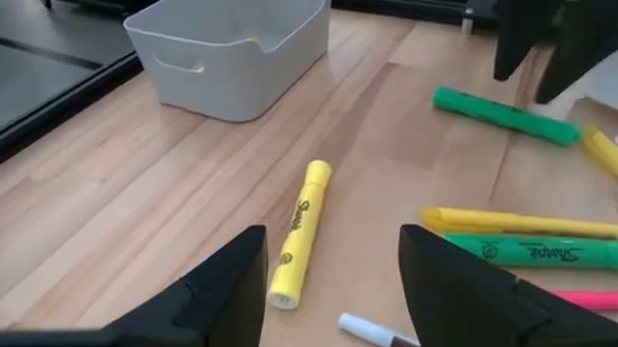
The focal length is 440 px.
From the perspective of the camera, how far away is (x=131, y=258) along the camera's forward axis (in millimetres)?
292

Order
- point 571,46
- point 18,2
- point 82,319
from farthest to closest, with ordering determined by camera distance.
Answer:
point 18,2 > point 571,46 > point 82,319

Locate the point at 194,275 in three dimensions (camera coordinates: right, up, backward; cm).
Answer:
(-2.0, -1.8, -7.7)

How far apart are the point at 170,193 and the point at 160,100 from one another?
0.455 feet

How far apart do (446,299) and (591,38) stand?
0.891 ft

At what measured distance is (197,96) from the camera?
0.400m

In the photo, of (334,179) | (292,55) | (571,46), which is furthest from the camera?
(292,55)

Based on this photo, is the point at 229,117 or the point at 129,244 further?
the point at 229,117

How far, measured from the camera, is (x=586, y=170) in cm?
33.3

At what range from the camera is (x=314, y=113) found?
41.1cm

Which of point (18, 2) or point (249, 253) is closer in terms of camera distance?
point (249, 253)

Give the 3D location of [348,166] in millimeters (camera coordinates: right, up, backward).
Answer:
(31, 6, -351)

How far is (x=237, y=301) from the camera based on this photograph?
0.243 ft

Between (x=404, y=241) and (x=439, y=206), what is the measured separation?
0.727 feet

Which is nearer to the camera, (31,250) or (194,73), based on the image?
(31,250)

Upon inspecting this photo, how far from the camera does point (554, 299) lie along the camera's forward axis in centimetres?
6.8

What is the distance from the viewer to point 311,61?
47.0 centimetres

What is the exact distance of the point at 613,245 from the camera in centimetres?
26.1

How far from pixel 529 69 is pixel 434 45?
0.105 m

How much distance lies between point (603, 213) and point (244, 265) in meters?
0.306

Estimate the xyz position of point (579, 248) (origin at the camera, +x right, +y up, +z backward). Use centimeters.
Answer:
(16.0, -4.4, -26.1)

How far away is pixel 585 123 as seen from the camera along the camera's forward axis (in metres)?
0.376
